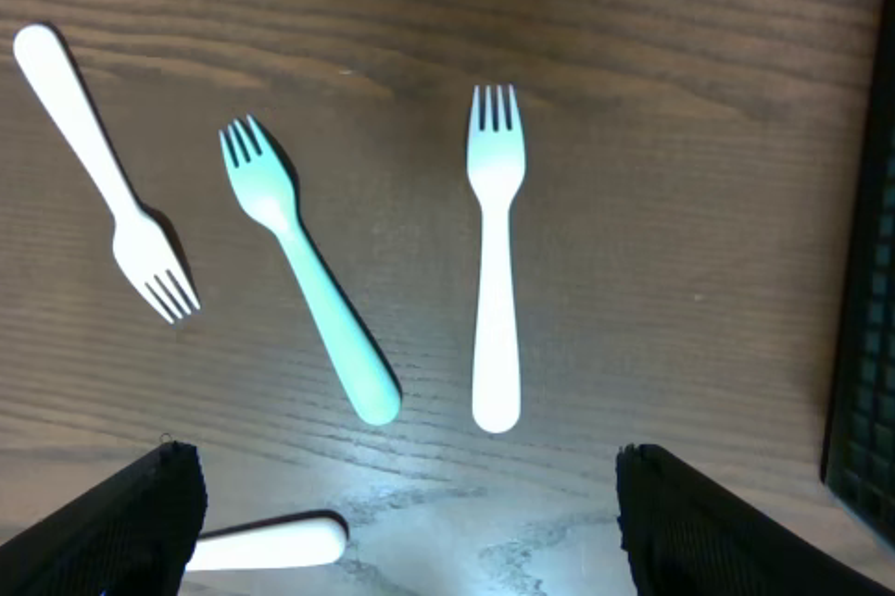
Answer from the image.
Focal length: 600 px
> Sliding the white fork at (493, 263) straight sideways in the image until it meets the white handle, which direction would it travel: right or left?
left
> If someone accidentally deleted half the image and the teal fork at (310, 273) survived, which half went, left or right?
right
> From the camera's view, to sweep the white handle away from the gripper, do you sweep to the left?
yes
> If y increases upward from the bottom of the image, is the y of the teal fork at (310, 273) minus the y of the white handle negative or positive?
positive
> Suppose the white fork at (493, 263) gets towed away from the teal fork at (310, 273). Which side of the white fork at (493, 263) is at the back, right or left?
left
